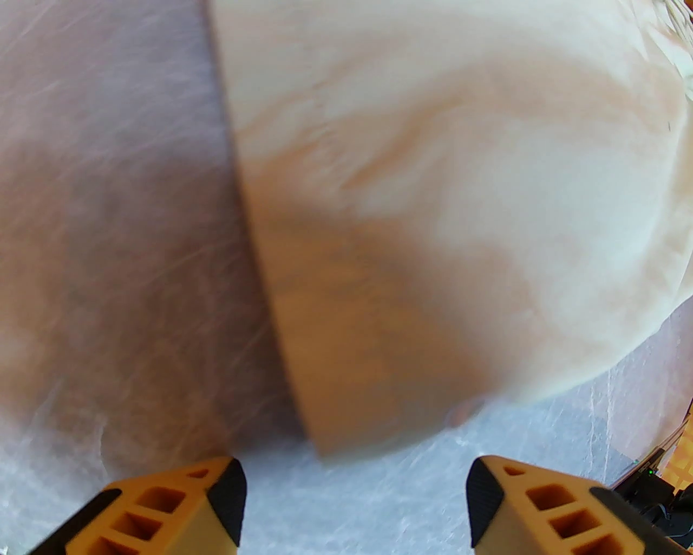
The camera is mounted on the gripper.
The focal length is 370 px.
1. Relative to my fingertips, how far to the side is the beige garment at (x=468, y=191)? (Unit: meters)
0.040 m to the right
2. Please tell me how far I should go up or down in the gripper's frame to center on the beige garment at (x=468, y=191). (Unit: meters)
0.063 m up
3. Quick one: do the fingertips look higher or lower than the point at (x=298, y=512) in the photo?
higher
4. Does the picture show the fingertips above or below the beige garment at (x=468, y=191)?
below
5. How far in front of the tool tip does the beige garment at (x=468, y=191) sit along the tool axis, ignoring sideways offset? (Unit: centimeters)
3.3 cm
